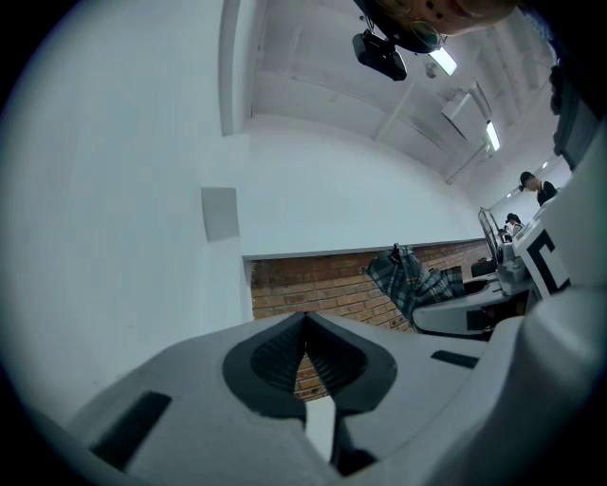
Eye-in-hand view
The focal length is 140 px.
I'd like to know which is nearer the camera: the surface at [350, 216] or the surface at [340, 122].
the surface at [350, 216]
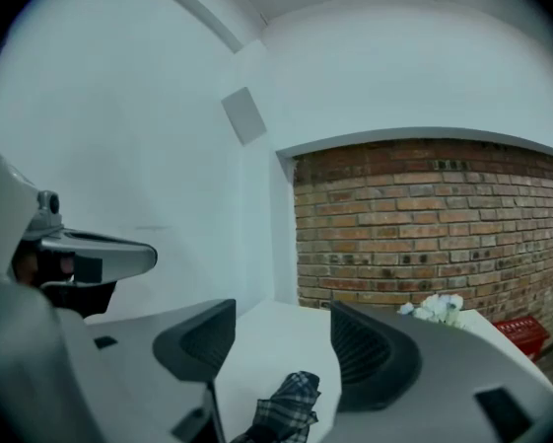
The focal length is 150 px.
I'd like to know which is nearer the camera: the surface at [280, 104] or the surface at [213, 205].
the surface at [213, 205]
